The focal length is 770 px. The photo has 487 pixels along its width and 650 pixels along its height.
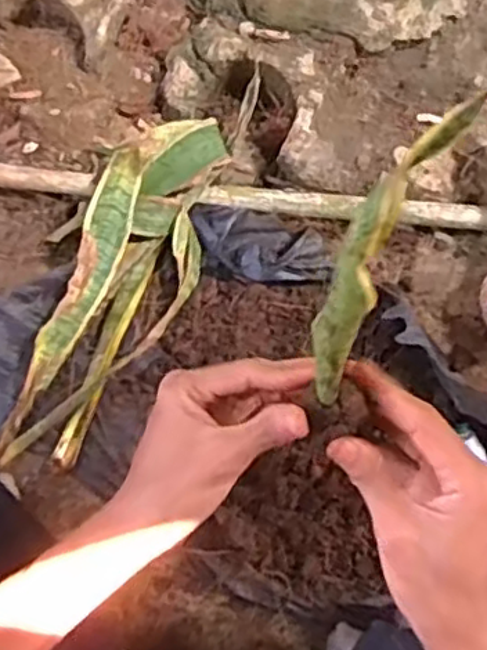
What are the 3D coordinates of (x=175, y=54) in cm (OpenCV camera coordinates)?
(-6.6, -25.9, 71.1)

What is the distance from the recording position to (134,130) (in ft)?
2.328

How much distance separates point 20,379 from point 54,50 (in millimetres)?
319

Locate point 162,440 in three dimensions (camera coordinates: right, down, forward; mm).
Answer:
(-42, 59, 425)

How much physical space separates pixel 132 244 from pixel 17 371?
0.479 ft

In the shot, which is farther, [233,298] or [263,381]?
[233,298]

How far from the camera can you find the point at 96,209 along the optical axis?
0.674 m

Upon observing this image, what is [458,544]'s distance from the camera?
0.384 meters

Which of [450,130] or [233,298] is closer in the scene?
[450,130]

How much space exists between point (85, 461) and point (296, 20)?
0.433 meters

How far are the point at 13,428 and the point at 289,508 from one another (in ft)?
0.777

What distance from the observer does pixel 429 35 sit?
27.31 inches

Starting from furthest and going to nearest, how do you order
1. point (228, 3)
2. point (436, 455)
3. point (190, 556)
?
point (228, 3)
point (190, 556)
point (436, 455)

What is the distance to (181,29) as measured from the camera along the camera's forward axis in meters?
0.716

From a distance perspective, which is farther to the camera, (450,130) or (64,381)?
(64,381)

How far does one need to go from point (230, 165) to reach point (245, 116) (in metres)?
0.052

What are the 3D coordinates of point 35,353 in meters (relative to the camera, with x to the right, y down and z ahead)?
(-0.176, 0.021, 0.674)

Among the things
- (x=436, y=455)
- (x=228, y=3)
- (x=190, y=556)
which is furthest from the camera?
(x=228, y=3)

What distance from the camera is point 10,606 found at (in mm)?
427

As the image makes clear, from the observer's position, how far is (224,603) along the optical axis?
66.2 centimetres

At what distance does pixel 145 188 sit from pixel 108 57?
0.482ft

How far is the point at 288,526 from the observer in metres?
0.639

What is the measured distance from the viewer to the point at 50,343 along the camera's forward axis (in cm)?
67.7
